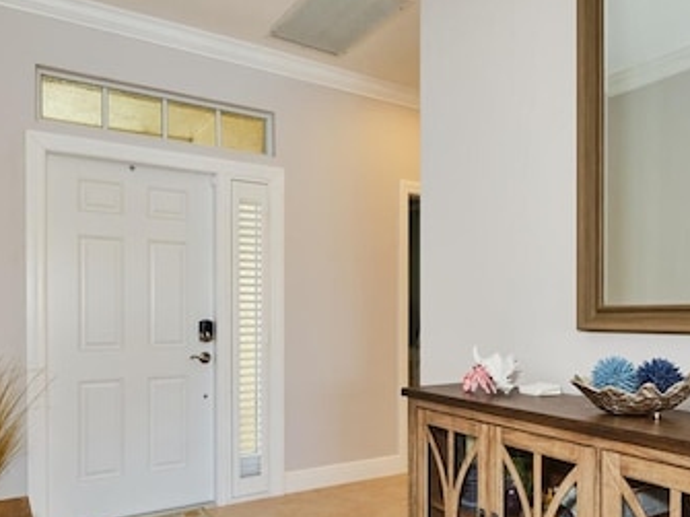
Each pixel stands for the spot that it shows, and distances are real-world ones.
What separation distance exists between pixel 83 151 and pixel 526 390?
2590 millimetres

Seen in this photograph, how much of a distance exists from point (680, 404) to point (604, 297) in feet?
1.52

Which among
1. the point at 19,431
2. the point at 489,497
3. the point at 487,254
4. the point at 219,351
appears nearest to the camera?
the point at 489,497

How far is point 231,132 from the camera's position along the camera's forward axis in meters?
3.79

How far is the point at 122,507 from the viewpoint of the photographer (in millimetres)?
3291

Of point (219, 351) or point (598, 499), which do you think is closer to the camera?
point (598, 499)

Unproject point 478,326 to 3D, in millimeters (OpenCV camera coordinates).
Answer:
(562, 289, 2456)

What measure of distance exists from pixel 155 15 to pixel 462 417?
2799 mm

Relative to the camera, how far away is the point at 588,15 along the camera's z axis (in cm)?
206

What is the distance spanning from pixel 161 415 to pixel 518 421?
2401 mm

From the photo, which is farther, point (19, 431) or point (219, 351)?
point (219, 351)

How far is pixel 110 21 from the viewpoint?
3.45 metres

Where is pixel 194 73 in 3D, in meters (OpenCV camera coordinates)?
(-0.86, -1.06, 3.69)

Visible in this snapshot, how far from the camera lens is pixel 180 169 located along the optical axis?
3.59 metres

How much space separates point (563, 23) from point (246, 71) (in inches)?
85.5

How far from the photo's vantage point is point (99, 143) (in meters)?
3.35

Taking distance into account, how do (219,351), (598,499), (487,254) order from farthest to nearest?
(219,351) → (487,254) → (598,499)

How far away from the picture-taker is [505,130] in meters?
2.39

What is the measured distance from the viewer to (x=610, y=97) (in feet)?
6.54

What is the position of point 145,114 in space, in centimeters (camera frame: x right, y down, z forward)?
(-111, -79, 356)

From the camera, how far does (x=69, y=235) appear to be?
10.8 ft

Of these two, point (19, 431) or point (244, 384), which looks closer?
point (19, 431)

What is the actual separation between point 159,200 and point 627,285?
2.60 m
